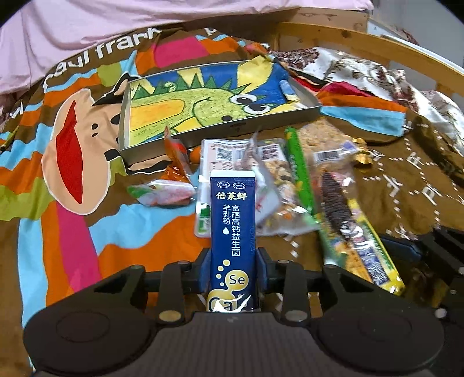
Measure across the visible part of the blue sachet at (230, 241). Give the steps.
Physical span: about 2.8 cm
Edge pixels: (210, 241), (255, 241)
Span in the image = 255 - 210 = 45 px
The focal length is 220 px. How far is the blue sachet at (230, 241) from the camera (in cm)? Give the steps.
Distance = focal length * physical span / span in the image = 220 * 2.8 / 45 = 13.7 cm
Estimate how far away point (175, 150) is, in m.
0.252
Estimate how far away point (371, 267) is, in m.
0.150
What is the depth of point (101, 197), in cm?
25.2
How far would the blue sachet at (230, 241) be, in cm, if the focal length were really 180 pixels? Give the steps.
Distance = focal length * physical span / span in the image = 180 * 2.8 / 45 = 11.2 cm
